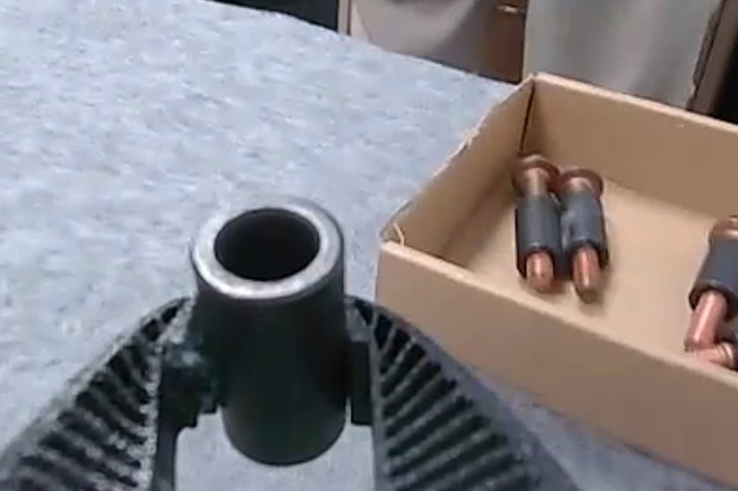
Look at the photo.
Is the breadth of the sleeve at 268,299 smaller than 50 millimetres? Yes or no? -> Yes.
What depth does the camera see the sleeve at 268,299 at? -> 10.4 centimetres.
